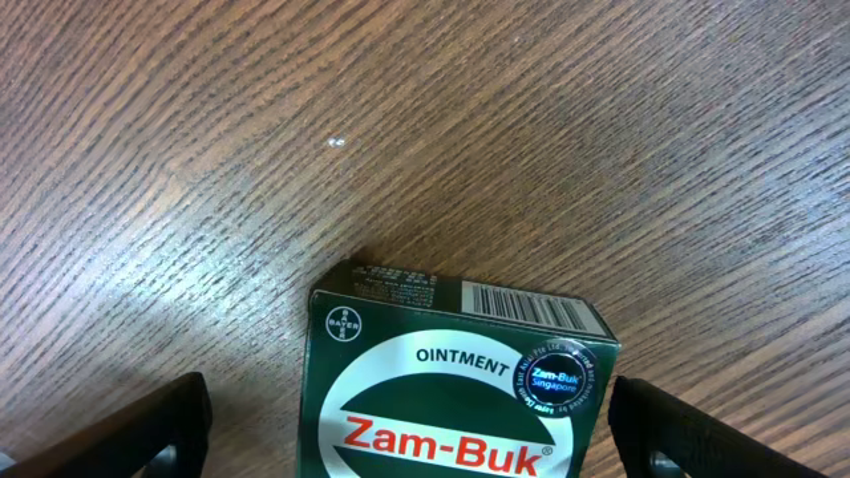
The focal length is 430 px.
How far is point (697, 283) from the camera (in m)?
0.11
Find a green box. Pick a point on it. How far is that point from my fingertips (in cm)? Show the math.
Where the fingertips would meet: at (420, 395), depth ≈ 9.5 cm
Green box: at (458, 365), depth ≈ 9.1 cm
Forward = object depth - fingertip depth = 9.1 - 9.5 = -0.4 cm
Right of the fingertips ≈ 0.8 cm
Down from the fingertips ≈ -0.8 cm
Straight-line distance = sqrt(forward^2 + right^2 + down^2) = sqrt((-0.4)^2 + 0.8^2 + (-0.8)^2) = 1.2 cm
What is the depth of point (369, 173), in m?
0.11
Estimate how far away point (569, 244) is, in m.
0.11
